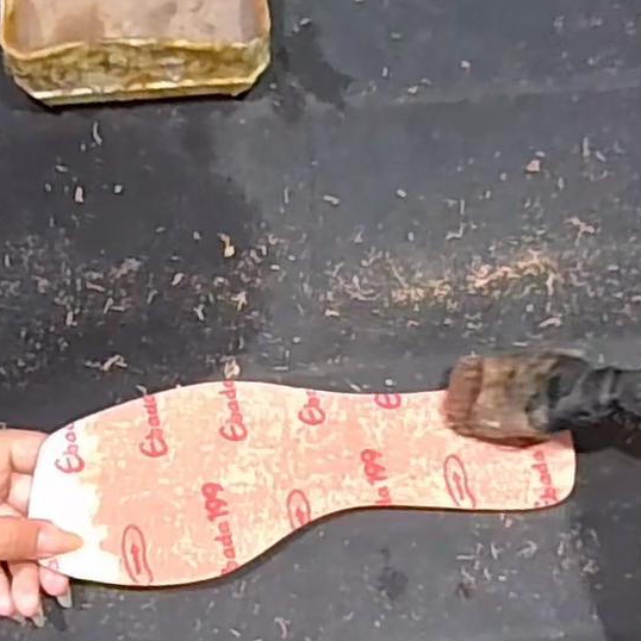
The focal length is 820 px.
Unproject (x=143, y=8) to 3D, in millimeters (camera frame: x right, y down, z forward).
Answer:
(-92, -158, 437)

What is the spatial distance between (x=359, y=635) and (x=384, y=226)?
0.694 feet

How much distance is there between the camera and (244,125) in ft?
1.431

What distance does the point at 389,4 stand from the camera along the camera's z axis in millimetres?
462

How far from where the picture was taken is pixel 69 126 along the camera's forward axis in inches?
16.69

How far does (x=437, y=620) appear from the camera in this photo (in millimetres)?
359

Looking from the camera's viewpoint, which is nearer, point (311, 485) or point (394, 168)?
point (311, 485)

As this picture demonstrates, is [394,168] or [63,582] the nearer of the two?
[63,582]

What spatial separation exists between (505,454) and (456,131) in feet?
0.580

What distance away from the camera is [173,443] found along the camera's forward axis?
35.5cm

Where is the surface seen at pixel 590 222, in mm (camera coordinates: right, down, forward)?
(143, -50, 463)

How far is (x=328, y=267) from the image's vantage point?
0.441 meters

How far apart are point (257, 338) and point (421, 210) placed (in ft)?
0.372

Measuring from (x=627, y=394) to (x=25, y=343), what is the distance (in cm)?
28.2

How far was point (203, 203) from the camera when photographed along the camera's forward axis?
17.27 inches

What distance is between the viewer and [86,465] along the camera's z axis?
0.343 metres

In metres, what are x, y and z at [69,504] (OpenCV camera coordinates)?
(-0.108, 0.079, 0.336)

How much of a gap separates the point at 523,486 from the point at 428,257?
0.451ft

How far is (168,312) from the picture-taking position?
1.388 feet

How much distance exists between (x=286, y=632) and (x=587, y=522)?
14.7cm
